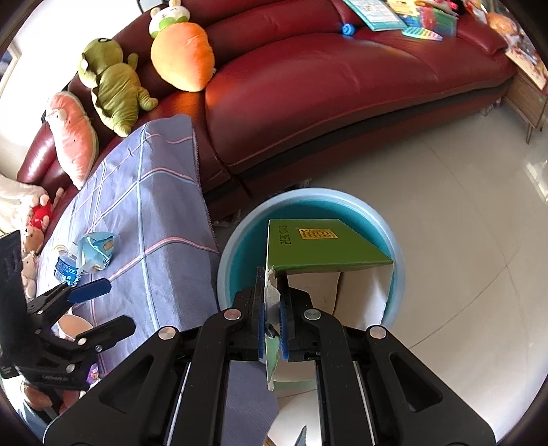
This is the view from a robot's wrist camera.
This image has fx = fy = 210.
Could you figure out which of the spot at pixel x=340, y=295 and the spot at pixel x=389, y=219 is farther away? the spot at pixel x=389, y=219
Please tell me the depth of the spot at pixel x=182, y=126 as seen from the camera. 18.1 in
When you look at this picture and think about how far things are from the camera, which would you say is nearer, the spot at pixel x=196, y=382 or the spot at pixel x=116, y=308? the spot at pixel x=196, y=382
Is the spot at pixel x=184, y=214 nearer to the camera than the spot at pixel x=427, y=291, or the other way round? the spot at pixel x=184, y=214
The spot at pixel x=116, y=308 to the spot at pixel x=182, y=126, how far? 17.2 in
